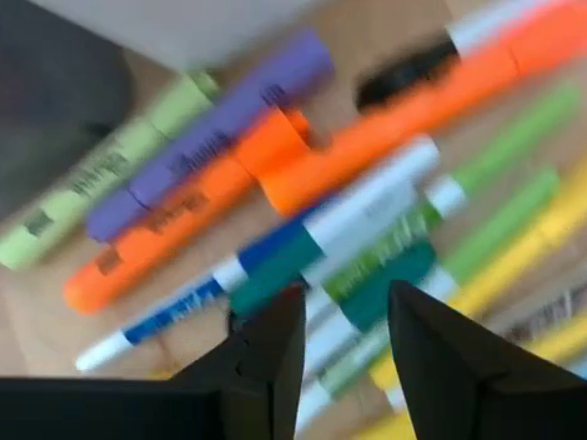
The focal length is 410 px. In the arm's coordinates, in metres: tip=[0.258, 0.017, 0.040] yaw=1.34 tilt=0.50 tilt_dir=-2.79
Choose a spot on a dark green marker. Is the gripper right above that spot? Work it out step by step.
Dark green marker: pixel (372, 278)
Spot straight below the gripper: (362, 285)
Offset right in the picture ≈ 0.003 m
Offset up in the picture ≈ 0.003 m
Picture right, in the arm's axes = (cos(yaw), sin(yaw)) = (cos(1.34), sin(1.34)) = (0.229, 0.973)
Picture up, in the arm's axes = (-sin(yaw), cos(yaw)) = (-0.973, 0.229)
Move = offset right × picture right + offset up × picture up = 0.003 × (0.229, 0.973) + 0.003 × (-0.973, 0.229) = (-0.002, 0.004) m
Target = tip + move = (0.258, 0.017) + (-0.002, 0.004) = (0.256, 0.021) m
Length of the move = √((-0.002)² + 0.004²) = 0.004 m
Lined up (within 0.02 m)? 0.004 < 0.02, so yes
